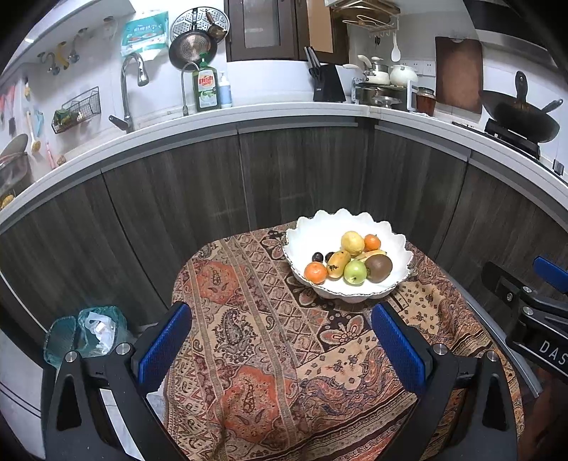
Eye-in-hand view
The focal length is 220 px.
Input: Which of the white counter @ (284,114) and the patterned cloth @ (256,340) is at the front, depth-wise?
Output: the patterned cloth
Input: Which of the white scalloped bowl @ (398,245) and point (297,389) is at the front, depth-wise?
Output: point (297,389)
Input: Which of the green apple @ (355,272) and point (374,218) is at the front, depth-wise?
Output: the green apple @ (355,272)
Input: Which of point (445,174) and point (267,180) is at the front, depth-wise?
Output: point (445,174)
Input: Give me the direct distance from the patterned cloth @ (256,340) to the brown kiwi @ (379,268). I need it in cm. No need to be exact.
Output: about 28 cm
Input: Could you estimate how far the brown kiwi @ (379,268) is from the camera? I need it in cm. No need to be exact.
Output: about 42 cm
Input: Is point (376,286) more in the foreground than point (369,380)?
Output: nope
